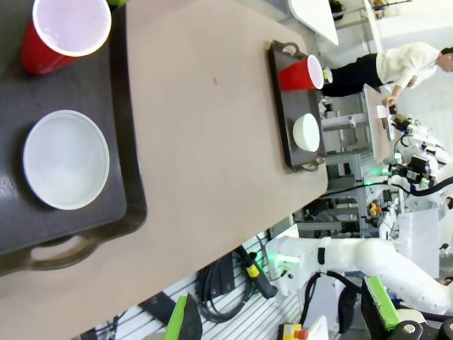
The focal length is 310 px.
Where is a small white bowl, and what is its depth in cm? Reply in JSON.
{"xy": [307, 136], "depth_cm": 88.8}
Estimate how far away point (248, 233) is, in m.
0.69
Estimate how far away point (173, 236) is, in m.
0.50
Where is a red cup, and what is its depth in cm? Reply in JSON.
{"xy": [303, 75], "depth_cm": 85.5}
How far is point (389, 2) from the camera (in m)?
3.69
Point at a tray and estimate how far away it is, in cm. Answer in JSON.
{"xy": [294, 104], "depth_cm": 93.9}
